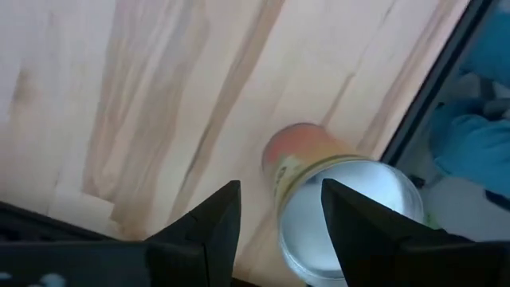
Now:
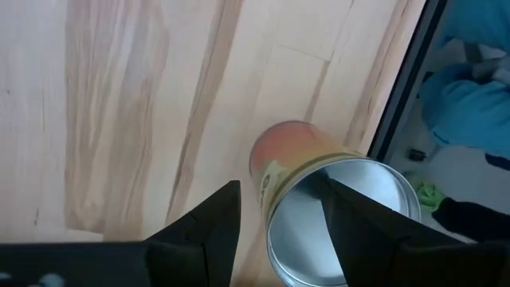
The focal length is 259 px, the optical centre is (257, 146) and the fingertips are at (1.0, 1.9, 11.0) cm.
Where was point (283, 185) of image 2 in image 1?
[298, 177]
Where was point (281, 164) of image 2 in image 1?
[298, 158]
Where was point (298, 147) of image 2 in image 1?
[317, 145]
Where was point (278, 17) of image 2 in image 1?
[312, 26]
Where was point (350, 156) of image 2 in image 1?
[362, 158]
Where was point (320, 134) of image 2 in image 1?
[335, 138]
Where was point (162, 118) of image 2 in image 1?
[189, 104]
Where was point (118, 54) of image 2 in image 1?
[159, 37]
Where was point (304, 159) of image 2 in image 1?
[320, 156]
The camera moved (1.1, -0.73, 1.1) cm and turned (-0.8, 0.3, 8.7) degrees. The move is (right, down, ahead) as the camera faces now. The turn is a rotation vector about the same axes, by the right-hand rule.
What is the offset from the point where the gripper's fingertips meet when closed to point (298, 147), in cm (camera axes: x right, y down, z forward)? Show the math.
In image 1: (317, 145)
Lens distortion: small
Without the rotation = (317, 145) rotated by (0.8, -0.3, -8.7) degrees = (314, 132)
Disparity in x = 314 - 298 = 16 px
Pixels from centre = 314 - 257 = 57 px
Depth = (focal length × move right - pixels from centre × move ahead) / disparity = (259 × 1.1 - 57 × 1.1) / 16 = (284.9 - 62.7) / 16 = 222.2 / 16 = 13.9 cm
Right of the camera = (x - centre x) × depth / focal length = (298 - 257) × 13.9 / 259 = 2.2 cm
Down from the camera = (y - centre y) × depth / focal length = (147 - 146) × 13.9 / 259 = 0.1 cm
Offset = (right, down, depth) - fingertips = (2.2, 0.1, 13.9) - (1.0, 1.9, 11.0) = (1.2, -1.8, 2.9) cm
Would the fingertips close on that exact spot? no
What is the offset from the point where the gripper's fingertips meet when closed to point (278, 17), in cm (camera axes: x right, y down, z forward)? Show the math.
In image 1: (312, 26)
Lens distortion: small
Without the rotation = (312, 26) rotated by (0.8, -0.3, -8.7) degrees = (292, 15)
Disparity in x = 292 - 278 = 14 px
Pixels from centre = 292 - 257 = 35 px
Depth = (focal length × move right - pixels from centre × move ahead) / disparity = (259 × 1.1 - 35 × 1.1) / 14 = (284.9 - 38.5) / 14 = 246.4 / 14 = 17.6 cm
Right of the camera = (x - centre x) × depth / focal length = (278 - 257) × 17.6 / 259 = 1.4 cm
Down from the camera = (y - centre y) × depth / focal length = (17 - 146) × 17.6 / 259 = -8.8 cm
Offset = (right, down, depth) - fingertips = (1.4, -8.8, 17.6) - (1.0, 1.9, 11.0) = (0.4, -10.7, 6.6) cm
Would the fingertips close on that exact spot? no
